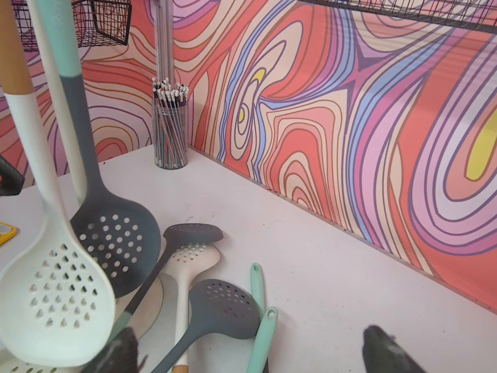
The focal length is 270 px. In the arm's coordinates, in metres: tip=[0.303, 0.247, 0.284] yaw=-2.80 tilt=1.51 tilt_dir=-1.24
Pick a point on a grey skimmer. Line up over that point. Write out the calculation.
Grey skimmer: pixel (115, 239)
Where the gripper would land: below the image
Gap right in the image: about -0.134 m
Gap up in the image: about 0.182 m
Image right, in the arm's axes = (cos(yaw), sin(yaw)) = (cos(-2.80), sin(-2.80)) = (-0.942, -0.335)
Image up, in the arm's axes = (-sin(yaw), cos(yaw)) = (0.335, -0.942)
Move = gap right * image right + gap up * image up = -0.134 * (-0.942, -0.335) + 0.182 * (0.335, -0.942) = (0.187, -0.127) m
Goal = tip + move = (0.303, 0.247) + (0.187, -0.127) = (0.490, 0.120) m
Length of the move = sqrt(0.187^2 + (-0.127)^2) = 0.226 m
Lined up before the move (within 0.02 m)? 0.226 >= 0.02, so no
